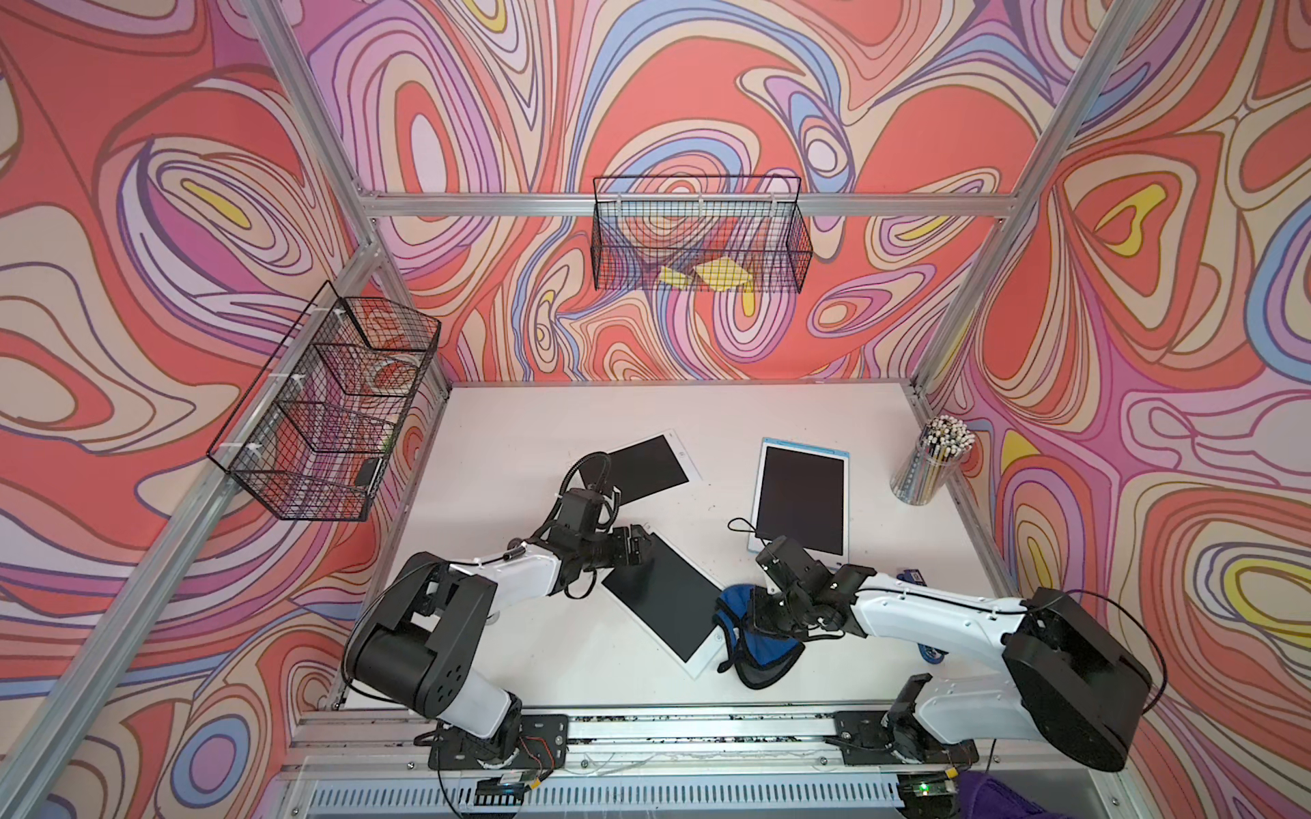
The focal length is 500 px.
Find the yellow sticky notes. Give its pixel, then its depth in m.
(719, 272), 0.923 m
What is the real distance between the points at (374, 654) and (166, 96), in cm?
66.2
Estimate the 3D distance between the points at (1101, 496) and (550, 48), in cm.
107.5
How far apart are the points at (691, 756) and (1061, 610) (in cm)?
53.2
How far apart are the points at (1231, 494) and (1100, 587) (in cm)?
24.3
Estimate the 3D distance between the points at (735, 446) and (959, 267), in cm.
59.4
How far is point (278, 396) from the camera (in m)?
0.686
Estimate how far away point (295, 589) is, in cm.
77.4
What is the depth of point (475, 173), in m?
0.890
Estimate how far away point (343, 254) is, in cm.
88.9
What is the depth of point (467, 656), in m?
0.473
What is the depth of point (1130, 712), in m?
0.429
